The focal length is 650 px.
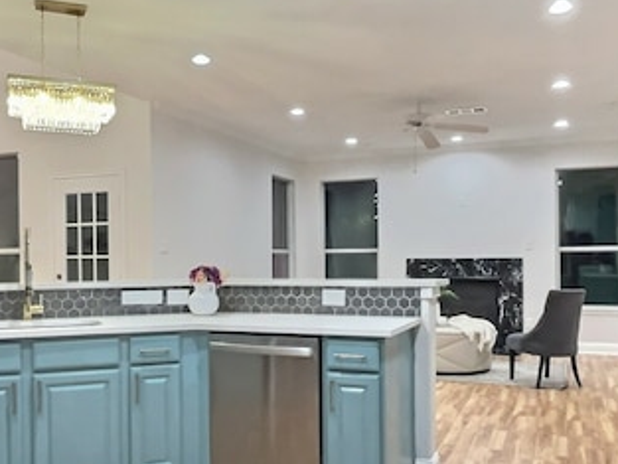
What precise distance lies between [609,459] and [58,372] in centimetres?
326

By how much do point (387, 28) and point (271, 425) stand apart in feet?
8.32

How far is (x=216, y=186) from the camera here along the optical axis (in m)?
7.11

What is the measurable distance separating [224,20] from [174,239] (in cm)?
281

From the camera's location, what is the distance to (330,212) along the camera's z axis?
9.70 metres

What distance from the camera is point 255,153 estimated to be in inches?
319

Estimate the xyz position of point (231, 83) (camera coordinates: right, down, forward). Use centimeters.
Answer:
(-65, -122, 541)

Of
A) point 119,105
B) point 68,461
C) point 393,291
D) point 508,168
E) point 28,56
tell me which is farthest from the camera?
point 508,168

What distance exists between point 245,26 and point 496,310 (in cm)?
567

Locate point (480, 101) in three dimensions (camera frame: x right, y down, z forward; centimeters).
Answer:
(160, -121, 628)

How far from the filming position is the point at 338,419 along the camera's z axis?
10.00ft

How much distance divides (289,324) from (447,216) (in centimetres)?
592

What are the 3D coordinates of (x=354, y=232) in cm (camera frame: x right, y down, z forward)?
(64, 1, 956)

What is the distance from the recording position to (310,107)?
631 cm

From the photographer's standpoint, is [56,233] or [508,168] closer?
[56,233]

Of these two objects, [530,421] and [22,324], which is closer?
[22,324]

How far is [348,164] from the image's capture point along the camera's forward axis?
942 cm

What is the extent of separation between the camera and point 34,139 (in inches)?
245

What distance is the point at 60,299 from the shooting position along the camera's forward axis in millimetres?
3614

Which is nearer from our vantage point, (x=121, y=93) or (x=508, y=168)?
(x=121, y=93)

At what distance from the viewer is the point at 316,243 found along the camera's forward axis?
31.6 ft

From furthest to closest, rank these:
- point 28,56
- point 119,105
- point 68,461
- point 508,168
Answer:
point 508,168
point 119,105
point 28,56
point 68,461

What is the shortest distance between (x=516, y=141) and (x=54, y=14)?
6136 mm
